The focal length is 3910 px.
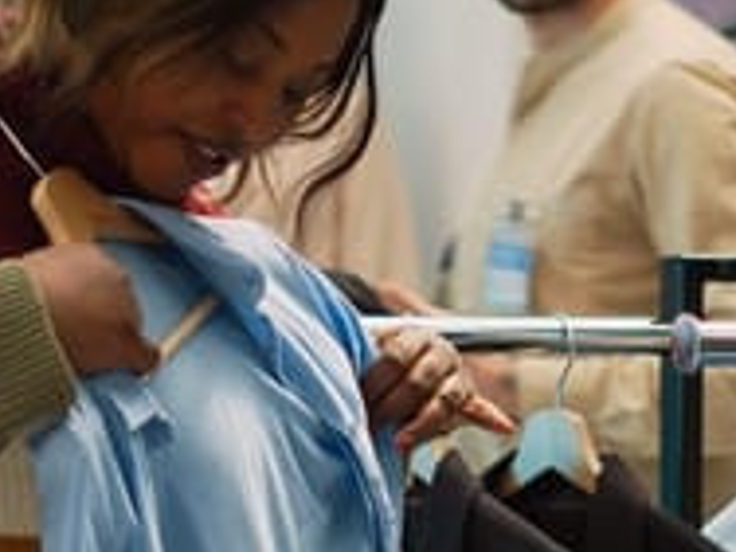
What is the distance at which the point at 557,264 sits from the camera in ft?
15.1

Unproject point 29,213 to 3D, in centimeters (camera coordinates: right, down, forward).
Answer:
(-17, -3, 197)

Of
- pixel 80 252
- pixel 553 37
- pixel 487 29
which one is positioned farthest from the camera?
pixel 487 29

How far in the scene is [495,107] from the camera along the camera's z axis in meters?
5.85

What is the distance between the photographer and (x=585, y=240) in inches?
180

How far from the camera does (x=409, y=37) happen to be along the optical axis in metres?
6.14

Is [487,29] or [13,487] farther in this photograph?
[487,29]

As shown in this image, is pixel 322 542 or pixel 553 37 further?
pixel 553 37

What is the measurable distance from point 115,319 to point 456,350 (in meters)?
0.49

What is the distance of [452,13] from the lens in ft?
19.5

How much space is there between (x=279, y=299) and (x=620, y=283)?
2.54 meters

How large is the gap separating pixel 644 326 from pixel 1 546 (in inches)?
25.7

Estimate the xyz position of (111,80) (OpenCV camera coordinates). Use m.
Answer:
(-0.12, -0.09, 1.89)

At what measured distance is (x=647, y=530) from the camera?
2.63 meters

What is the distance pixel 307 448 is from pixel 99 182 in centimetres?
18

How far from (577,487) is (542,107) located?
216cm

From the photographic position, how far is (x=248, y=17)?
6.08ft

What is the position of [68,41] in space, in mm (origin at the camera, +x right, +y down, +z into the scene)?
(-144, -113, 1879)

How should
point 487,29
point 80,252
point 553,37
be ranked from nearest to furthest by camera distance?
point 80,252
point 553,37
point 487,29

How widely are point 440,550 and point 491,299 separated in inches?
79.8

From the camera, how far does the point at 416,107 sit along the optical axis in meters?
6.09

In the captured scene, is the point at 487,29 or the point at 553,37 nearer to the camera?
the point at 553,37

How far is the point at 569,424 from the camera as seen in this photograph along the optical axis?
2.71m
